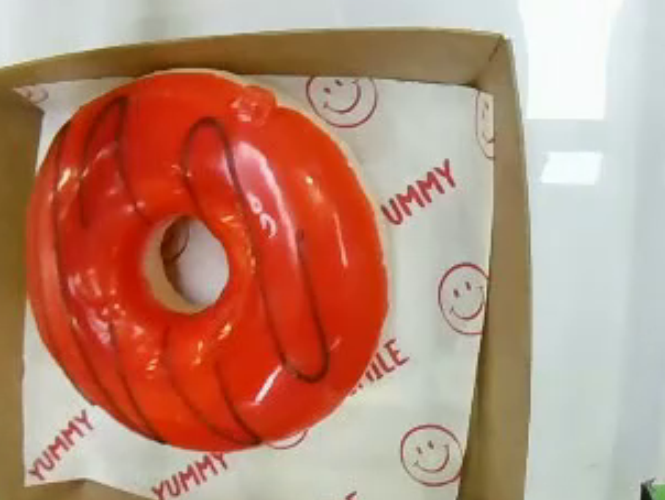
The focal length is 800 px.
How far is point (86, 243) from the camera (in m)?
0.174
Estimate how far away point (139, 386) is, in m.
0.176
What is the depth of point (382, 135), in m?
0.191
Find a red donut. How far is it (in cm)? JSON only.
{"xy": [236, 373], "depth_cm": 17.2}
